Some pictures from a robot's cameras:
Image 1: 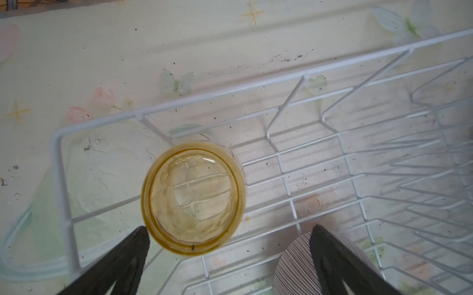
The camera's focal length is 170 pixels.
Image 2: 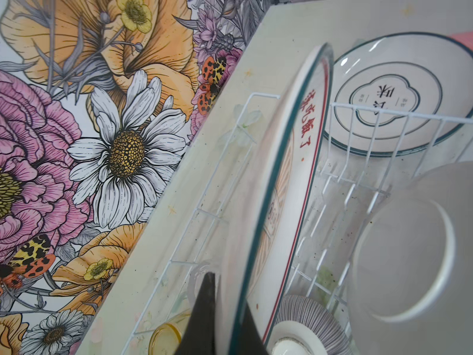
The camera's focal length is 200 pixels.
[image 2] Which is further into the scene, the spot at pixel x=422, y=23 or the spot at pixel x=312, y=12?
the spot at pixel x=312, y=12

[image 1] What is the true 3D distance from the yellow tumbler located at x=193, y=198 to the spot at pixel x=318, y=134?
185 millimetres

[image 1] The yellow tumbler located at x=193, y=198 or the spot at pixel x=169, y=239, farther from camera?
the yellow tumbler located at x=193, y=198

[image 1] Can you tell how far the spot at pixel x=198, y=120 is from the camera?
218 millimetres

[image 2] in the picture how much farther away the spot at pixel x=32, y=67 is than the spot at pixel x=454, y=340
132 millimetres

